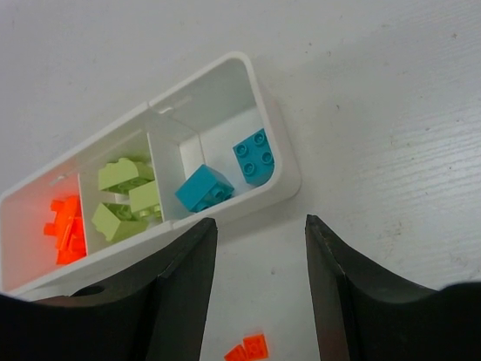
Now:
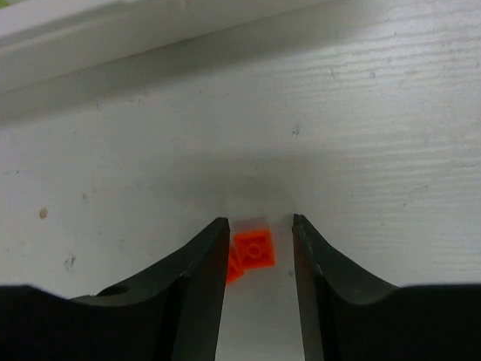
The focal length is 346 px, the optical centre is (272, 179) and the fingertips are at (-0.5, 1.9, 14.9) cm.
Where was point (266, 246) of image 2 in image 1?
[261, 344]
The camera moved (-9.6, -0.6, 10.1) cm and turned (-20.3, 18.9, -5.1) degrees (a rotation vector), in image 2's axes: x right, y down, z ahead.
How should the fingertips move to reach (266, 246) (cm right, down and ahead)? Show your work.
Same point in image 1: (261, 344)
Lens distortion: small
Without the rotation = (261, 344) rotated by (20.3, -18.9, 5.1) degrees = (138, 209)
Parallax in x = 138 - 266 = -128 px
Pixels from centre = 138 - 272 = -134 px
Depth = (focal length * move right - pixels from centre * move ahead) / parallax = (346 * (-9.6) - (-134) * 10.1) / (-128) = (-3321.6 - (-1353.4)) / (-128) = -1968.2 / (-128) = 15.4 cm
Right of the camera = (x - centre x) * depth / focal length = (266 - 272) * 15.4 / 346 = -0.3 cm
Down from the camera = (y - centre y) * depth / focal length = (246 - 179) * 15.4 / 346 = 3.0 cm
From the fingertips = (right, down, depth) - fingertips = (-0.3, 3.0, 15.4) - (-0.5, 1.9, 14.9) = (0.2, 1.1, 0.5) cm
Between the fingers? maybe
